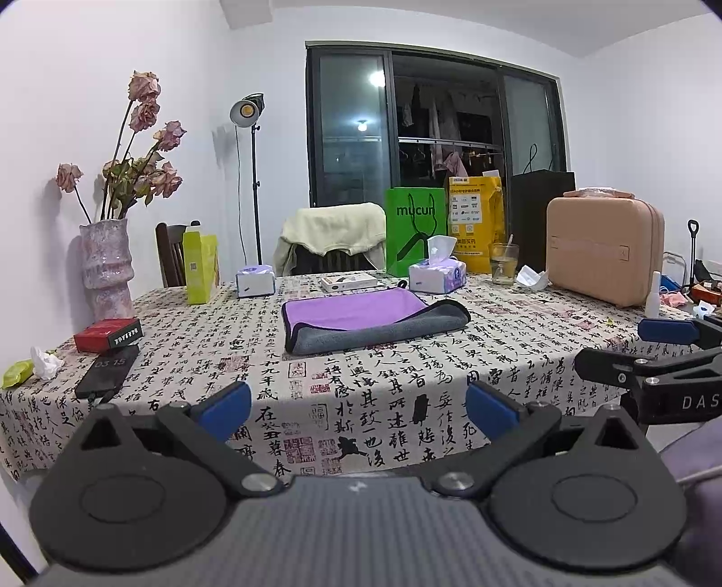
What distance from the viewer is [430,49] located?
83.97 inches

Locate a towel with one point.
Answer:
(375, 318)

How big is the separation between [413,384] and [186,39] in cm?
182.5

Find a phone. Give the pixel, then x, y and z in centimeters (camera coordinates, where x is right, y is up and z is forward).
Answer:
(108, 370), at (-36.3, -10.1, 38.2)

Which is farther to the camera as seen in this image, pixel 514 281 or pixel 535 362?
pixel 514 281

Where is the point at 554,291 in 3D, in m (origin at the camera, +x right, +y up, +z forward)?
(0.487, 0.025, 0.746)

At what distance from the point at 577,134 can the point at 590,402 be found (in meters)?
3.205

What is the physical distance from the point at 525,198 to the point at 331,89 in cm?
196.8

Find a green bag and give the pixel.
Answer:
(415, 230)

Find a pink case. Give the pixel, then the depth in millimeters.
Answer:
[605,250], 588 millimeters

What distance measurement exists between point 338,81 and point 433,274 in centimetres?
219.9

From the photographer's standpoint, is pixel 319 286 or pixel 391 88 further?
pixel 391 88

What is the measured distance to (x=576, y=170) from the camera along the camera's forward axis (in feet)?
8.328

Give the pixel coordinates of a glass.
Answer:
(504,263)

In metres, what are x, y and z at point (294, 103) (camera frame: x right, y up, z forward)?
(-0.469, 1.421, 2.093)

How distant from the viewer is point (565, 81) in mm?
2312

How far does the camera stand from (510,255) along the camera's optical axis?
2.688 ft

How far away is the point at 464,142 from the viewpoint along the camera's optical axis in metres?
3.214

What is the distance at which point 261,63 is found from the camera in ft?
6.430

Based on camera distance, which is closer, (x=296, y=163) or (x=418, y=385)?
(x=418, y=385)

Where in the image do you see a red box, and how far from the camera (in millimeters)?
(108, 334), 463 millimeters

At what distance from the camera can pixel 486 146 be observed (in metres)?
3.164

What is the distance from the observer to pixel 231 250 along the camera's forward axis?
201.9 centimetres
